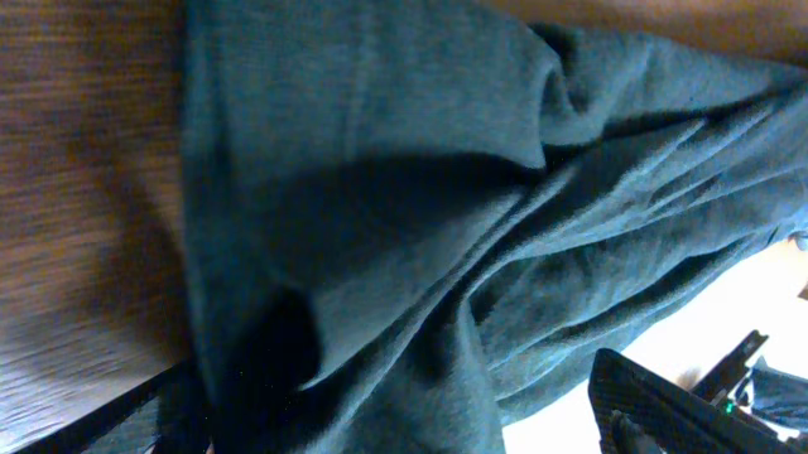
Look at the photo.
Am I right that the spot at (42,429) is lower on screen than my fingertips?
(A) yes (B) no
(A) yes
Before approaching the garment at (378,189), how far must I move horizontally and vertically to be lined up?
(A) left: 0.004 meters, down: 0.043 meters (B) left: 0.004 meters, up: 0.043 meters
(B) left: 0.004 meters, up: 0.043 meters
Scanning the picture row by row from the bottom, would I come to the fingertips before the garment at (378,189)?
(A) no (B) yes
(B) yes
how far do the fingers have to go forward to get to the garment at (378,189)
0.007 meters
